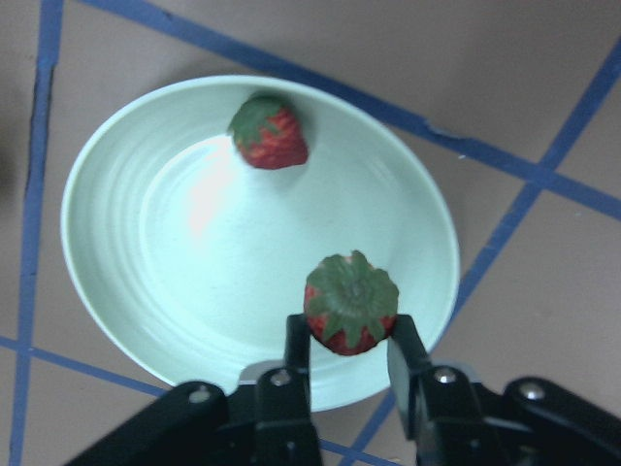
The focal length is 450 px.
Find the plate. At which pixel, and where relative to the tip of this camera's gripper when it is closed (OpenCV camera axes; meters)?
(147, 252), offset (-0.105, -0.027, 0.089)

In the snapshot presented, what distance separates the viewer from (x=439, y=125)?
213 millimetres

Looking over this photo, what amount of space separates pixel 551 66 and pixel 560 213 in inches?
2.91

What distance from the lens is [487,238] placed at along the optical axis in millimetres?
240

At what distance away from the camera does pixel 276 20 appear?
0.644 ft

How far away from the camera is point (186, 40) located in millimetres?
202

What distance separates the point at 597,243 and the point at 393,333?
0.514 ft

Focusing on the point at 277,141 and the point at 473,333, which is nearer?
the point at 277,141

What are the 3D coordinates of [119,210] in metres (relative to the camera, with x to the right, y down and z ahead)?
(-0.102, -0.011, 0.232)

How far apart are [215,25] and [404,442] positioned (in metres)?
0.291

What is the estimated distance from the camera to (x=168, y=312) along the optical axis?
0.266m

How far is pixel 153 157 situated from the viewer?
0.217 meters

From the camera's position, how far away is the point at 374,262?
0.243m

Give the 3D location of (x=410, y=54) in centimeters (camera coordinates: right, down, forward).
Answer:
(4.1, -7.8, 20.0)

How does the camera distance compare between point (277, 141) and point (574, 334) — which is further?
point (574, 334)

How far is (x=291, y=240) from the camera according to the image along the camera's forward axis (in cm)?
24.2

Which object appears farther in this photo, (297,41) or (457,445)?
(297,41)

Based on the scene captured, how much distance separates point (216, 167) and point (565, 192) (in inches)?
6.81
